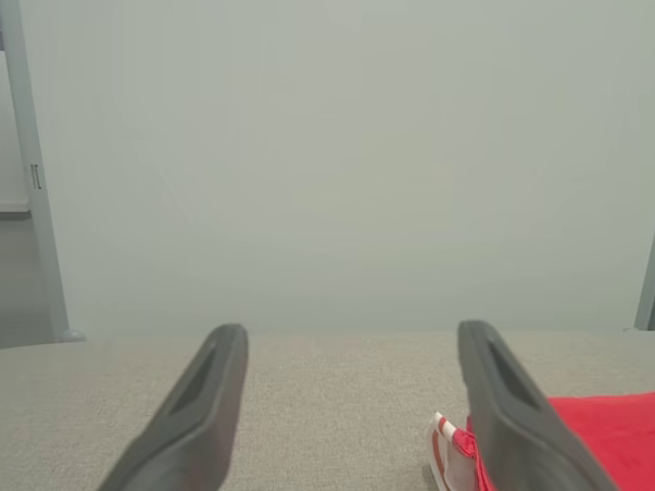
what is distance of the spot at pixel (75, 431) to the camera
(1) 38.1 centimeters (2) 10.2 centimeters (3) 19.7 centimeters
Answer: (1) 38.1 centimeters
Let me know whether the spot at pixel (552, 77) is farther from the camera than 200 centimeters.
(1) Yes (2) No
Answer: (2) No
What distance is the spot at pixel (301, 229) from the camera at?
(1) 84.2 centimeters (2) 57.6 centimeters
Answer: (1) 84.2 centimeters
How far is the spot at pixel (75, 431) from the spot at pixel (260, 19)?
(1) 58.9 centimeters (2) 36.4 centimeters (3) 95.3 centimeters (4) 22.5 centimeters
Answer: (1) 58.9 centimeters
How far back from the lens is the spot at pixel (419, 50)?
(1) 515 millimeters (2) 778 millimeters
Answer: (2) 778 millimeters
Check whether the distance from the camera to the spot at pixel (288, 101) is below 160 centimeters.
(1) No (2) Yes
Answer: (2) Yes
